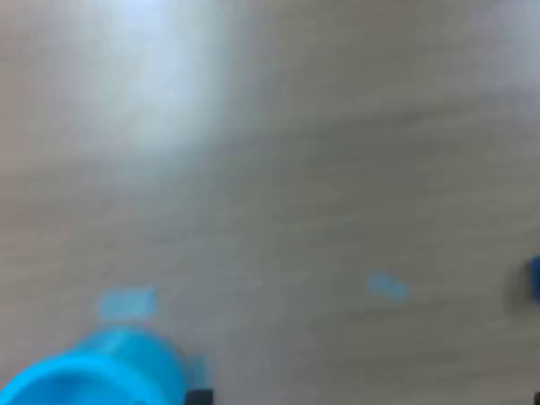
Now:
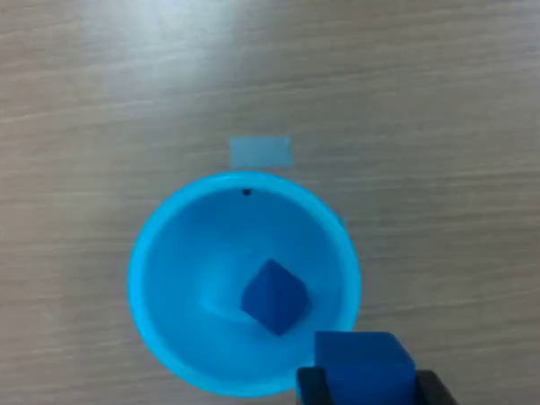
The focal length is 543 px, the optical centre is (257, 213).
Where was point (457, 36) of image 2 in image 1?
[283, 200]
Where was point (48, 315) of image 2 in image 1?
out of view
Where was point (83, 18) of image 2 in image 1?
out of view
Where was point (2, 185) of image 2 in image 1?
out of view
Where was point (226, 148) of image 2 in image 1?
[95, 303]
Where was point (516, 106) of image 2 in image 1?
[340, 255]
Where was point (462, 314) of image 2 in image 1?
out of view
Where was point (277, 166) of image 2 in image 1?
[141, 316]
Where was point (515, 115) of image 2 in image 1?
[340, 263]
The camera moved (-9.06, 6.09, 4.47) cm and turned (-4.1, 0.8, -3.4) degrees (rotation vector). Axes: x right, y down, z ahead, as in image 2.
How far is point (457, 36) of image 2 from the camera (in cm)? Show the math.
In image 1: (283, 200)
Lens distortion: small
Without the rotation = (283, 200) rotated by (4.1, -0.8, 3.4) degrees = (277, 162)
Disparity in x = 277 − 457 = -180 px
Pixels from centre = 277 − 257 = 20 px
Depth = (focal length × move right − pixels from centre × move ahead) ÷ disparity = (543 × (-9.06) − 20 × 4.47) ÷ (-180) = (-4919.58 − 89.4) ÷ (-180) = -5008.98 ÷ (-180) = 27.8 cm
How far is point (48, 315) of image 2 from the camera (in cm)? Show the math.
In image 1: out of view, so can't triangulate
Depth ≈ 31.5 cm
